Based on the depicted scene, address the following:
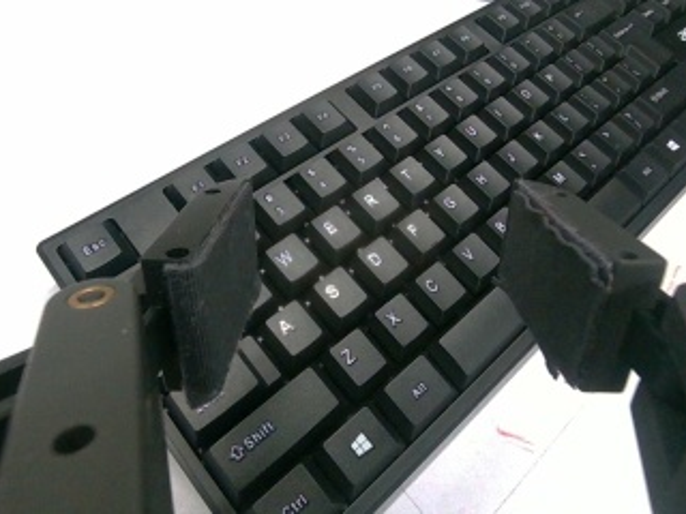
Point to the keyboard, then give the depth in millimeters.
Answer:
(410, 193), 170 millimeters

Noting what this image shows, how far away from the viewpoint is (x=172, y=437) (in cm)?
12.8

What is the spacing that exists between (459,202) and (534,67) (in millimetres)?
94

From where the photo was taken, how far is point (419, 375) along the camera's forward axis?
0.142 m

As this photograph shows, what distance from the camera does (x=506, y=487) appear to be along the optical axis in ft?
0.482

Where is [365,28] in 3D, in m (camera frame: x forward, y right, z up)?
(0.244, 0.012, 0.120)

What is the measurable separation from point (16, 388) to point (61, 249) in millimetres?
87

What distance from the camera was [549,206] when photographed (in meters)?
0.094

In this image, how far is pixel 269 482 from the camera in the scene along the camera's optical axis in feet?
0.417

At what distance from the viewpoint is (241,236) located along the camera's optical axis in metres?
0.101

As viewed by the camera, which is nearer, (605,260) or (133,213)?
(605,260)

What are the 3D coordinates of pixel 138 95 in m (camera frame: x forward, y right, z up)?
(0.203, -0.089, 0.071)

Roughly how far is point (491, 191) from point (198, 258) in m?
0.129

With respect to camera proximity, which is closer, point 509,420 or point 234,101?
point 509,420

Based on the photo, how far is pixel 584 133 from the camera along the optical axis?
0.201 metres

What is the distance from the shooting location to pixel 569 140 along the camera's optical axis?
197 millimetres

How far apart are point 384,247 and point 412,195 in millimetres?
25
